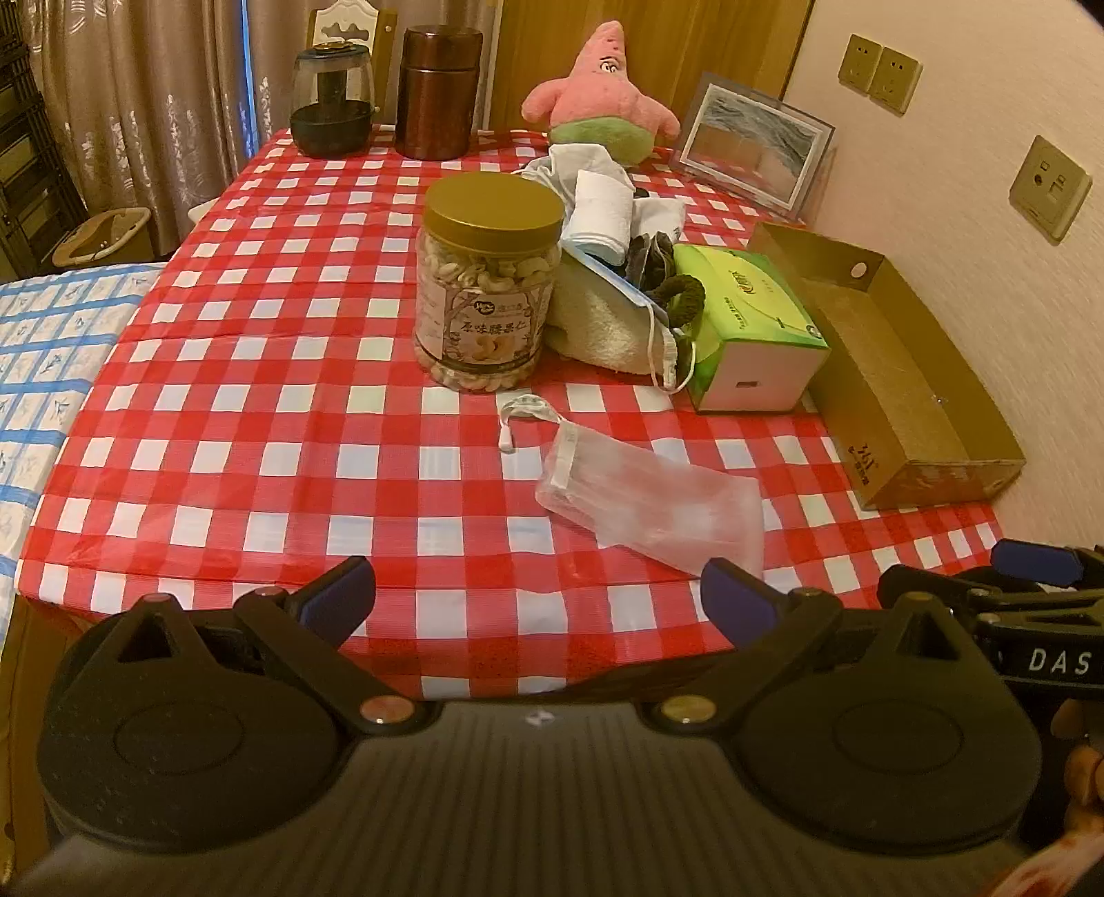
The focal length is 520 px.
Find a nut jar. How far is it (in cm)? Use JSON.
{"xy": [488, 238], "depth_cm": 28.8}
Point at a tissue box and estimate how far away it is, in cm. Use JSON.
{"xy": [760, 350], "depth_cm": 34.1}
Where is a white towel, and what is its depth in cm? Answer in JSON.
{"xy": [599, 225], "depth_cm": 40.1}
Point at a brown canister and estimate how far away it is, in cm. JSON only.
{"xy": [439, 73], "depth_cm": 54.5}
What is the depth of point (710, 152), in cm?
67.4
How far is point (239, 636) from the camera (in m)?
0.075
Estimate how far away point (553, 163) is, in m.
0.447
